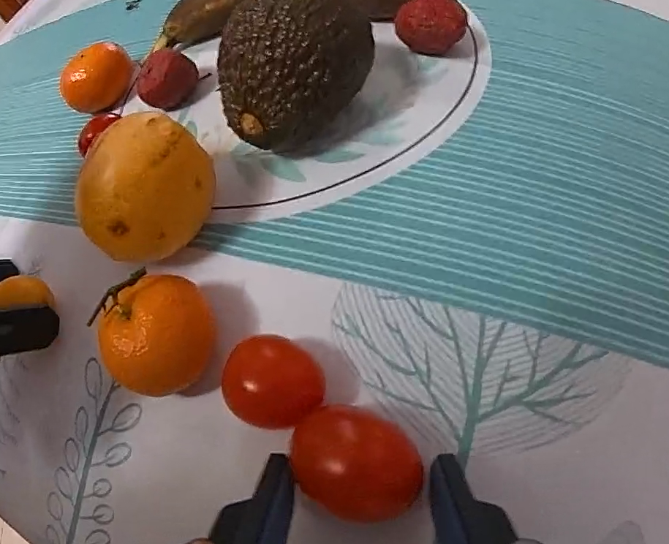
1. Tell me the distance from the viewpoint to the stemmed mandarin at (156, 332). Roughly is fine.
12 cm
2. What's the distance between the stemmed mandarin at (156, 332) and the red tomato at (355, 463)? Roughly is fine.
7 cm
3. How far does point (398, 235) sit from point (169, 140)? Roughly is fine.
8 cm
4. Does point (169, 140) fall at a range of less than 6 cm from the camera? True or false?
false
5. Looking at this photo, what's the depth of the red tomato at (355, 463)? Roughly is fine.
10 cm
